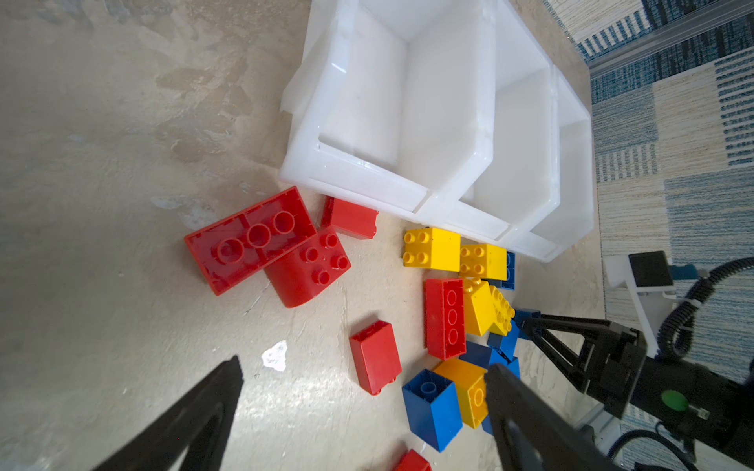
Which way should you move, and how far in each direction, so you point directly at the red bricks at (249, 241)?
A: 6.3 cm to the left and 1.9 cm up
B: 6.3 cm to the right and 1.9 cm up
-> A
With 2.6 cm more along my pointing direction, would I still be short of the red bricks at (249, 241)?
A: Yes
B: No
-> A
